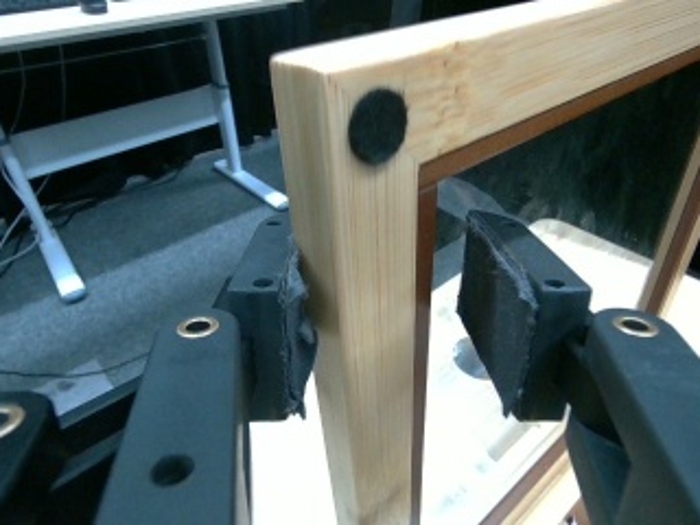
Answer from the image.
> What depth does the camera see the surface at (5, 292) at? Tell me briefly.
1.48 m from the camera.
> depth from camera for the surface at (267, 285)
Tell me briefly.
Its depth is about 0.08 m.
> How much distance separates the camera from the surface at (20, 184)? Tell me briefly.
About 1.50 m from the camera.
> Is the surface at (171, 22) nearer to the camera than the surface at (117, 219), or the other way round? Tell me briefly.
The nearer one is the surface at (171, 22).
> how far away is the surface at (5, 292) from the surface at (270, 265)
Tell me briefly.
That's roughly 1.76 m.
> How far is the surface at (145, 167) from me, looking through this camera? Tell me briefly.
Somewhere near 2.06 m.
